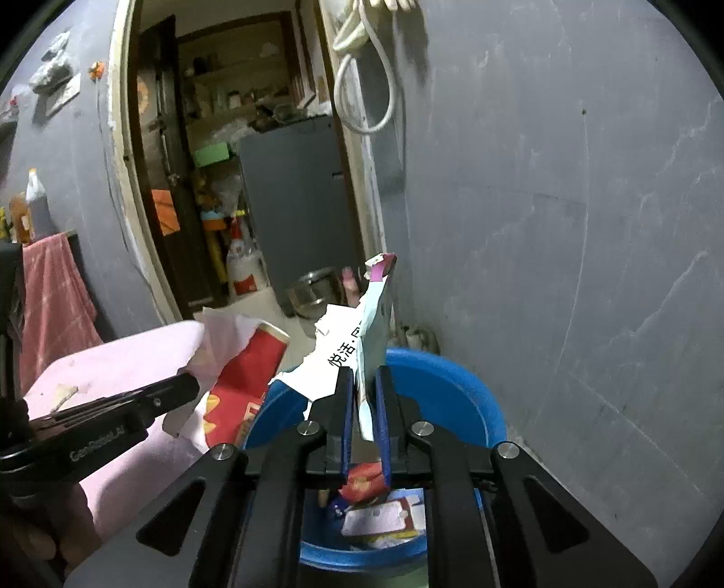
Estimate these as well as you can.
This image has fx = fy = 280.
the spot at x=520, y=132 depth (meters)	0.3
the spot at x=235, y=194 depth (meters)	1.7
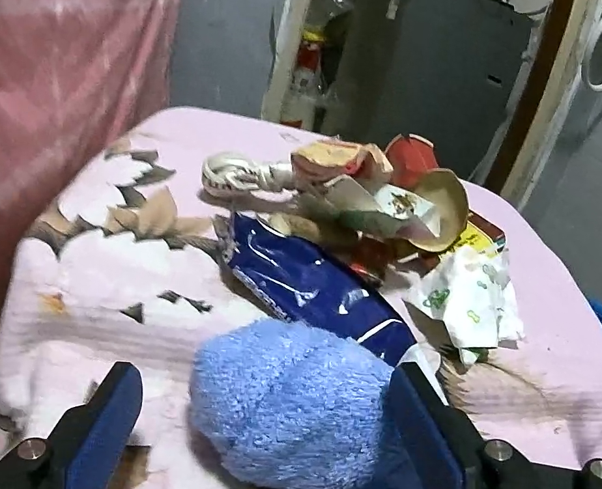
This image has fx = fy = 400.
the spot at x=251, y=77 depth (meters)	0.8
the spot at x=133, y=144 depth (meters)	0.3
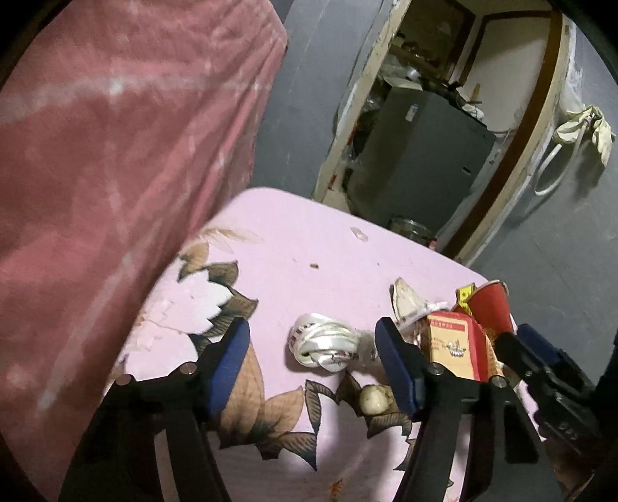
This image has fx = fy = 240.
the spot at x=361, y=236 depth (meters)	0.3
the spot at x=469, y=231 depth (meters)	0.9
